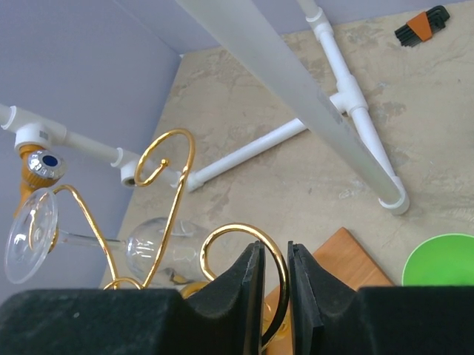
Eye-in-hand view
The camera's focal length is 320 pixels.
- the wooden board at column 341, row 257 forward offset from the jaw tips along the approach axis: 14.7 cm
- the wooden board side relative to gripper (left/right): right
